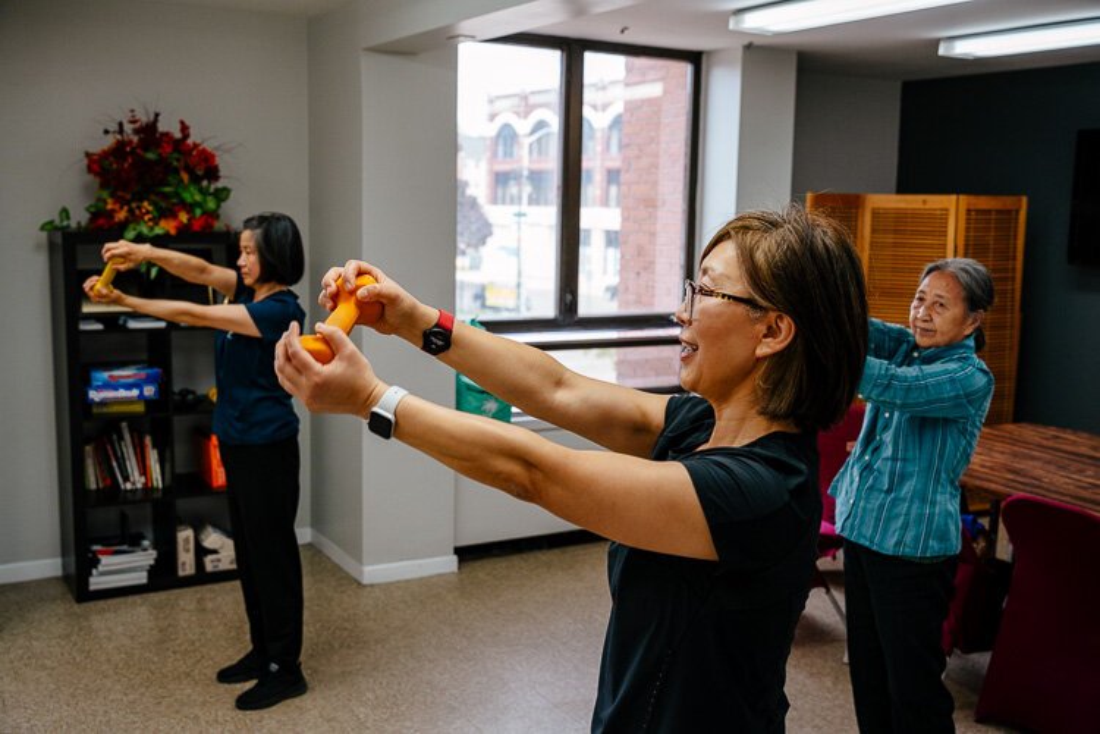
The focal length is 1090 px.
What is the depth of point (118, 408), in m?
4.60
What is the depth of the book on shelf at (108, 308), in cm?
454.3
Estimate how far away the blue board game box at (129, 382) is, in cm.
459.4
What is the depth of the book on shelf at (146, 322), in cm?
462.5
